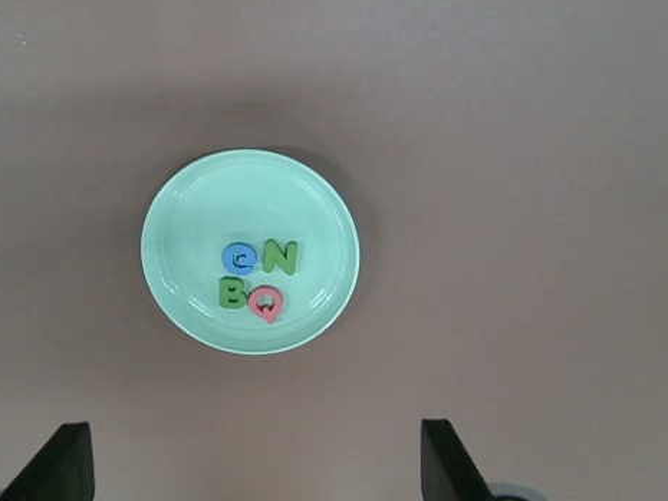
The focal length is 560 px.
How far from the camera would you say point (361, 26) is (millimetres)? 460 millimetres
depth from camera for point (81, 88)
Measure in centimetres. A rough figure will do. 47 centimetres
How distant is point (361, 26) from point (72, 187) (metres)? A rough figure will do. 0.30 metres
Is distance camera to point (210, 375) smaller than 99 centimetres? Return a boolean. true
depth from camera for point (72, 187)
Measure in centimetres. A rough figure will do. 50 centimetres
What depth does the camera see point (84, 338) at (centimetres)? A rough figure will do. 55 centimetres
